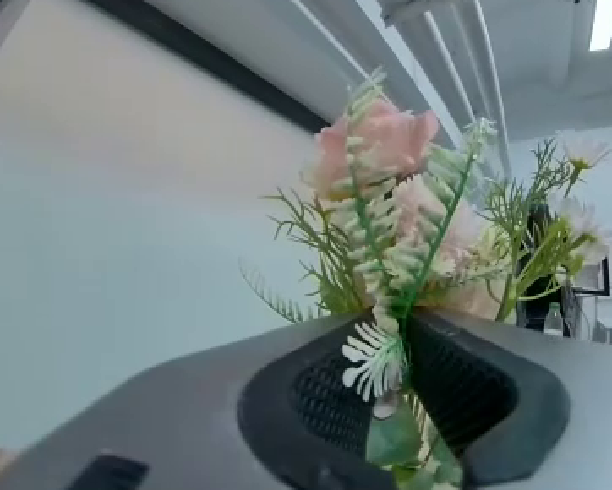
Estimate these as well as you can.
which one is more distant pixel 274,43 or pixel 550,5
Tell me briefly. Given pixel 274,43 and pixel 550,5, the farther one from the lens is pixel 550,5.
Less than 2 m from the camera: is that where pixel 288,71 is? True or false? True
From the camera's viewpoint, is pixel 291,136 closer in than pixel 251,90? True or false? False
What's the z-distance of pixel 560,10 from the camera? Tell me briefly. Pixel 560,10 sits 0.892 m from the camera.
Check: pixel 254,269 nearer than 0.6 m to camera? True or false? False
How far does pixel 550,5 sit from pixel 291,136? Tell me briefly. In the real scene, pixel 291,136 and pixel 550,5 are separated by 2.700 m, point to point.
